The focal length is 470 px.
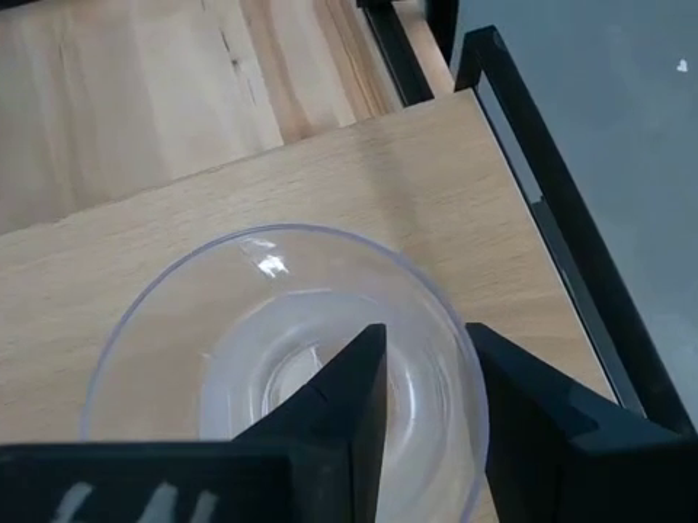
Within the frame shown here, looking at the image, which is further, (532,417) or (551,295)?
(551,295)

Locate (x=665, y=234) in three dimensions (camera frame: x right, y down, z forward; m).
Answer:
(0.768, -0.065, 1.082)

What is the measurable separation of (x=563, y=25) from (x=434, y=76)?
3.886 ft

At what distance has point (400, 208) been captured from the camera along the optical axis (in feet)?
0.58

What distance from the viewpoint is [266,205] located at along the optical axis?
0.596 ft

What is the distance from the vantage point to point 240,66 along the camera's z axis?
0.38 metres

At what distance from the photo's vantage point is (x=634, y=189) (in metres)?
1.12

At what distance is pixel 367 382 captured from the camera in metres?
0.07

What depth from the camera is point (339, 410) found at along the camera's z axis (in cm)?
6.5

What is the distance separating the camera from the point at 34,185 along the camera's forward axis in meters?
0.36

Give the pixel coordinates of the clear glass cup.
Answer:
(275, 327)

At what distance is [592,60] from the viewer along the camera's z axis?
4.033 feet

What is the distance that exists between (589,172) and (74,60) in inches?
44.05

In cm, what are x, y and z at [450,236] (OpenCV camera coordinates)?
(3.8, -0.9, 17.3)

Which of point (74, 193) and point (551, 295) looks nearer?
point (551, 295)

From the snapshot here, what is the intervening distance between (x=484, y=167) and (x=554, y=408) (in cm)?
13.1

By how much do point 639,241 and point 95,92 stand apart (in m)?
1.14
